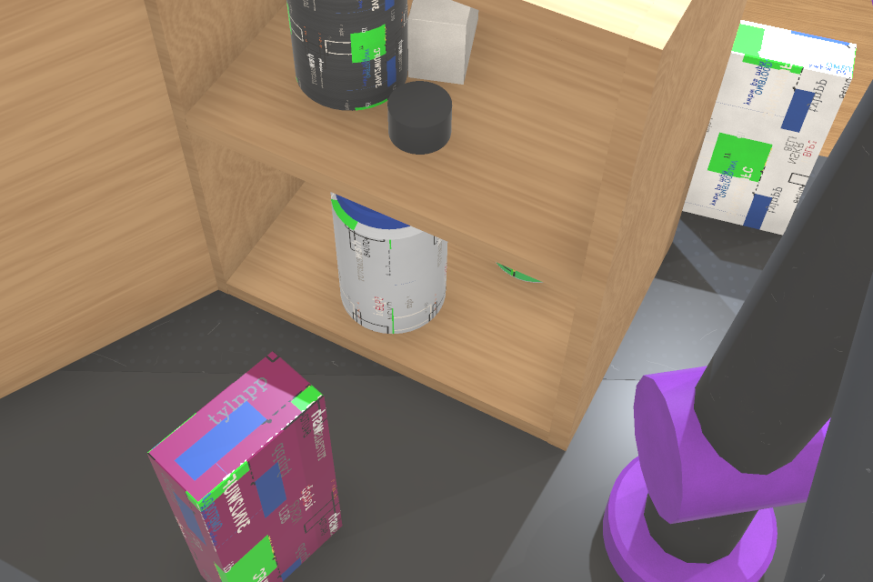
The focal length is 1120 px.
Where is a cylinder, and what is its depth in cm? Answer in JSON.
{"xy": [419, 117], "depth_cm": 68.9}
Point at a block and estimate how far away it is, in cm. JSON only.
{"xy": [440, 40], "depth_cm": 71.2}
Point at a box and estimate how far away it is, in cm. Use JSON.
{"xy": [253, 476], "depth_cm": 61.9}
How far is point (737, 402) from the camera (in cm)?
55.9
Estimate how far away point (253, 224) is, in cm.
87.8
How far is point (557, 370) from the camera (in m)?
0.83
